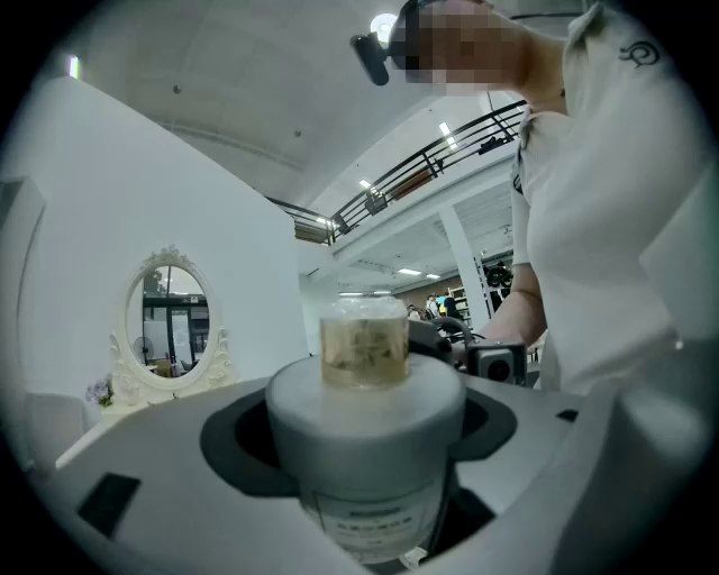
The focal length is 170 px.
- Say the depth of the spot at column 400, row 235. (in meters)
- The spot at column 400, row 235 lies at roughly 2.966m from the camera.
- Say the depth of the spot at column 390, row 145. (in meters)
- The spot at column 390, row 145 lies at roughly 2.617m from the camera.
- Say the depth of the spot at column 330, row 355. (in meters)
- The spot at column 330, row 355 lies at roughly 0.076m from the camera.
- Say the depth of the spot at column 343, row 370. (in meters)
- The spot at column 343, row 370 lies at roughly 0.073m from the camera.
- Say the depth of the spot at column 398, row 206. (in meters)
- The spot at column 398, row 206 lies at roughly 2.682m from the camera.
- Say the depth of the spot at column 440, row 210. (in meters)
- The spot at column 440, row 210 lies at roughly 2.244m from the camera.
